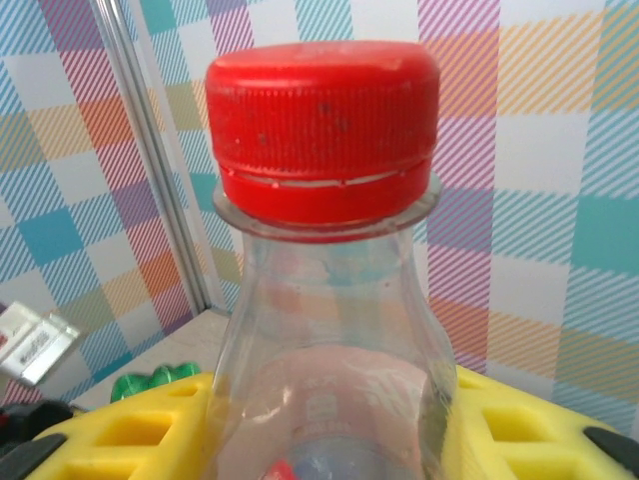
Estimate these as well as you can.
[request] Distance of the metal post located at x=160, y=160 from the lens?
[reply] 853 mm
[request] Looking at this photo, is the spot at pixel x=457, y=228 or the spot at pixel x=487, y=421 farther from where the picture was taken?
[reply] the spot at pixel x=457, y=228
[request] How far from the camera would you say the spot at pixel x=291, y=39 is?
[reply] 554 mm
